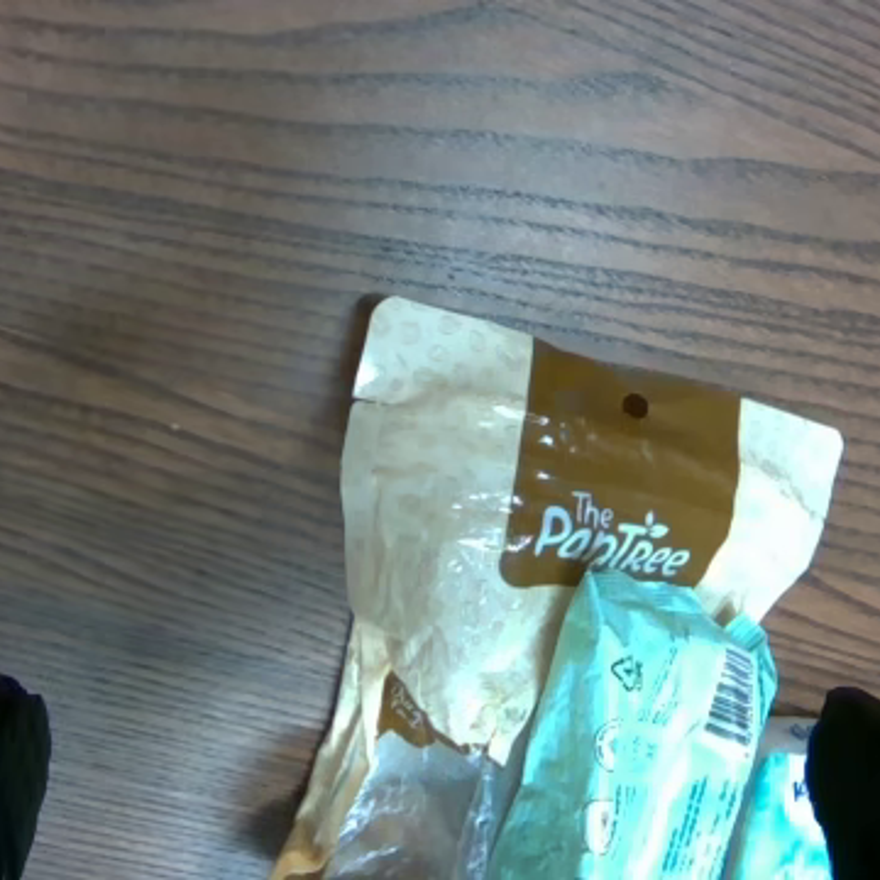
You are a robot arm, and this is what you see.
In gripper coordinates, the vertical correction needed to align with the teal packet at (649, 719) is 79 mm down.
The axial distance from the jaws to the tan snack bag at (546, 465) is 107 mm.
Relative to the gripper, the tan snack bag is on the right.
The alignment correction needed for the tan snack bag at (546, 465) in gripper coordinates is 32 mm right and 21 mm down.
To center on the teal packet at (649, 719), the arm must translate right.
